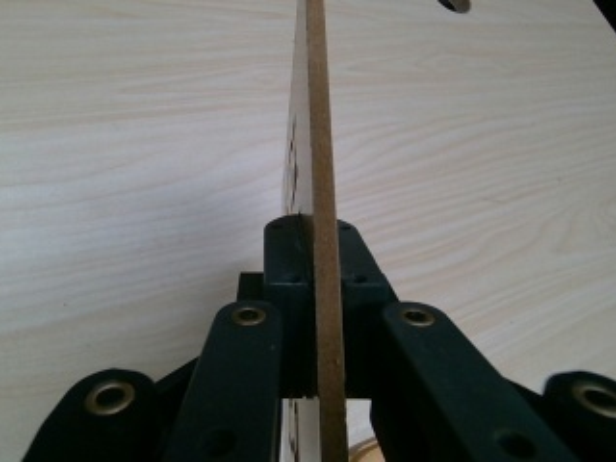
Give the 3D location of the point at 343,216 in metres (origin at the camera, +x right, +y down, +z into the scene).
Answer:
(0.023, -0.010, 0.282)

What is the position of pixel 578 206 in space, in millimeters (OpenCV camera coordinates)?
(237, -21, 389)

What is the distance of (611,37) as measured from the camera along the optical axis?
0.557m

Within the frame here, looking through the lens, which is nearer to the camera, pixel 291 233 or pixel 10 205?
pixel 291 233

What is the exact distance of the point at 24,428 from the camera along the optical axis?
6.75 inches

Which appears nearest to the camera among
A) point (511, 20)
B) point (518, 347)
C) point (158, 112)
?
point (158, 112)

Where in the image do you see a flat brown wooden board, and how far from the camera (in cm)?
[326,174], 8.4 cm

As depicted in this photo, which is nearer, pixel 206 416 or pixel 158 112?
pixel 206 416

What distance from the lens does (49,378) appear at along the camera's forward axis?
0.596 feet

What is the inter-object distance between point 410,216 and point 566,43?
363 mm

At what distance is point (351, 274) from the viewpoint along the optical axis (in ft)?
0.285

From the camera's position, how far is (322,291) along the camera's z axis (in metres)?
0.076

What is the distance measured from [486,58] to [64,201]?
1.320 ft

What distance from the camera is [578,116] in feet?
1.479

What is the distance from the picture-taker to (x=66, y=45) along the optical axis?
0.246m

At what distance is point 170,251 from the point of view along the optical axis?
0.740ft

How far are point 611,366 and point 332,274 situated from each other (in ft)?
1.133

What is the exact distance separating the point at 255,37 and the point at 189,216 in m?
0.160
